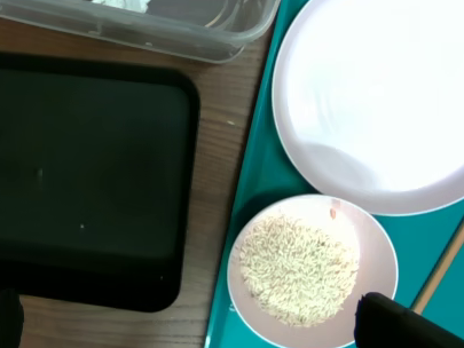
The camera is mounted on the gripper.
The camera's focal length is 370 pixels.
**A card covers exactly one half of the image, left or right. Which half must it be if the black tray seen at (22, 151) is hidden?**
left

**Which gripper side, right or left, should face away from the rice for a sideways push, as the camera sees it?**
left

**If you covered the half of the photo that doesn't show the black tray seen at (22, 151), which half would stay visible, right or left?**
left

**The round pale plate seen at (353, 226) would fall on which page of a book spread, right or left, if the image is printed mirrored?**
left

